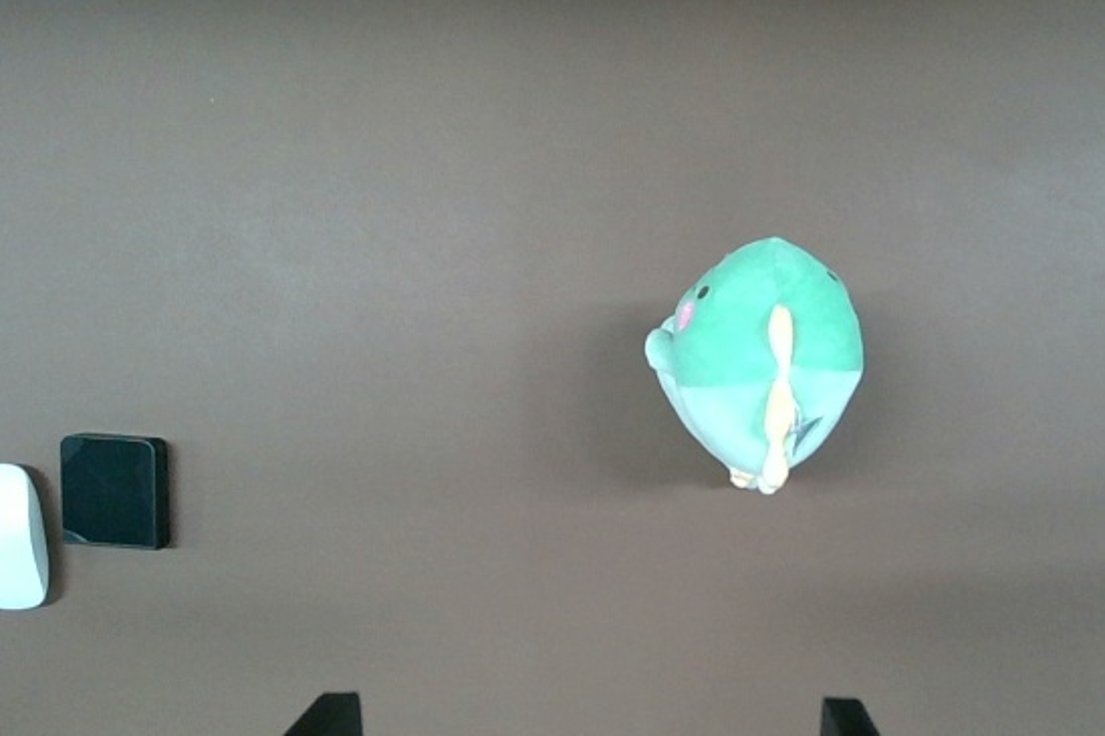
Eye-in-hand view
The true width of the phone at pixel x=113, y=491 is 8.0 centimetres.
